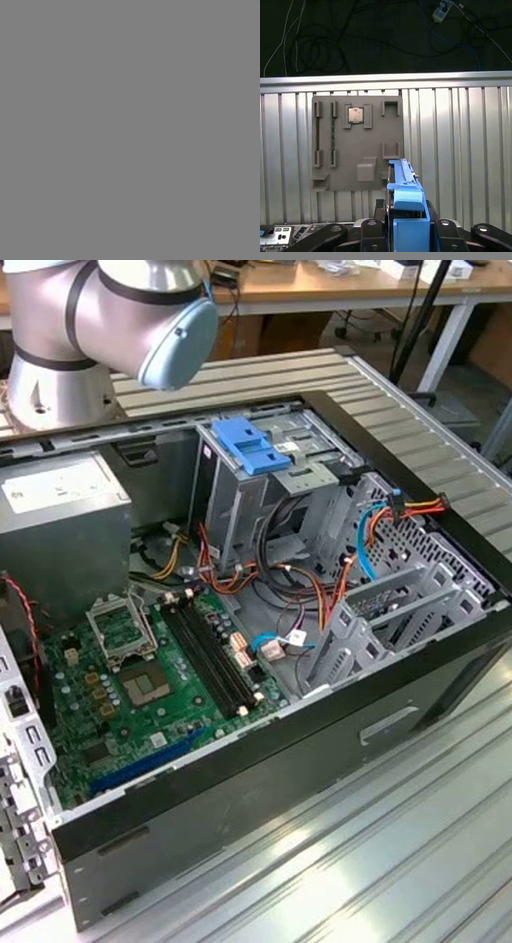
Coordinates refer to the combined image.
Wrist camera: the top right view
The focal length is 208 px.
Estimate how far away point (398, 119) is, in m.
0.48
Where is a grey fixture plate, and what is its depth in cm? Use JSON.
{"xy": [356, 158], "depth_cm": 47.6}
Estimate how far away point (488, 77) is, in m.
0.50
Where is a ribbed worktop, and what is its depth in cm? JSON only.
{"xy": [477, 158], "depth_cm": 49.8}
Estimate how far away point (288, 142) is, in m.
0.48
